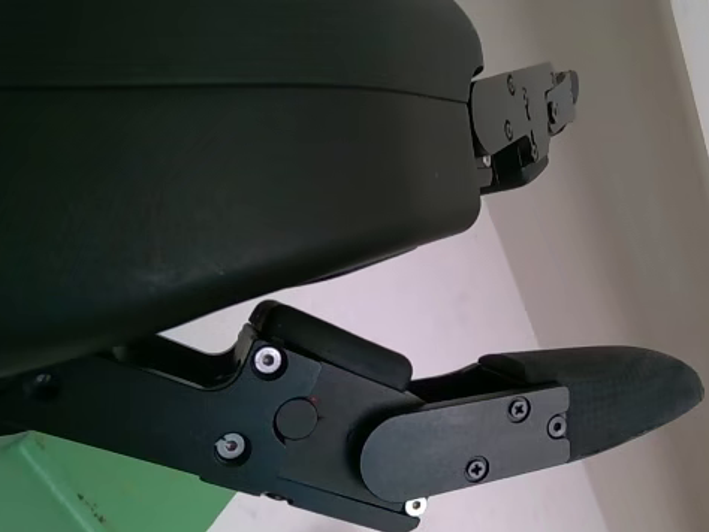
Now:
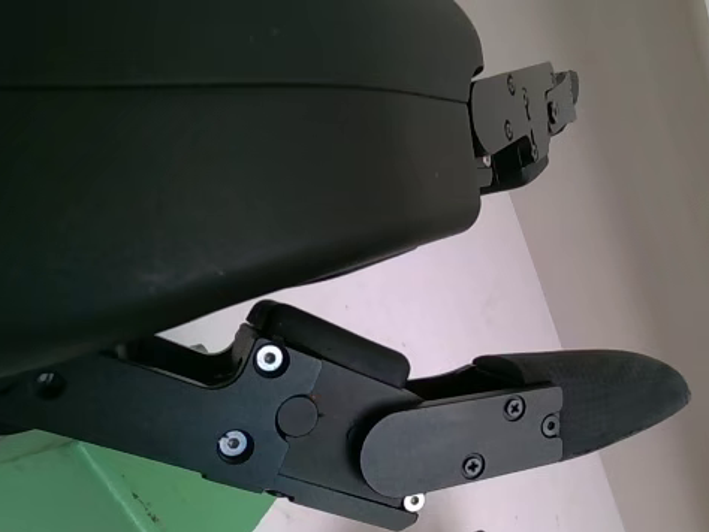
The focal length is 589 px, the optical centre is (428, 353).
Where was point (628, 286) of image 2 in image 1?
[603, 280]
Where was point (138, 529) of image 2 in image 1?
[84, 531]
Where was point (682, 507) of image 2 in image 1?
[661, 498]
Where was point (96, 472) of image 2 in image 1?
[38, 474]
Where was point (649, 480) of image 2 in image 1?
[628, 473]
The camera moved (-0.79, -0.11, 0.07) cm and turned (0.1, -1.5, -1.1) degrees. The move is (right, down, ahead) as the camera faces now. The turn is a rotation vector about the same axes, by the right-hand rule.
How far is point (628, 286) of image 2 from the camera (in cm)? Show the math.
In image 1: (603, 280)
Lens distortion: small
Without the rotation = (603, 280) rotated by (-0.1, 1.5, 1.1) degrees = (621, 284)
Parallax in x = 621 - 628 = -7 px, too small to triangulate
Estimated depth ≈ 59.7 cm
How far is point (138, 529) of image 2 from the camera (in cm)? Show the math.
In image 1: (84, 531)
Lens distortion: small
Without the rotation = (84, 531) rotated by (-0.1, 1.5, 1.1) degrees = (101, 523)
Parallax in x = 101 - 138 = -37 px
Pixels from centre = 101 - 428 = -327 px
Depth = (focal length × move right - pixels from centre × move ahead) / parallax = (589 × (-0.79) - (-327) × 0.07) / (-37) = (-465.31 - (-22.89)) / (-37) = -442.42 / (-37) = 12.0 cm
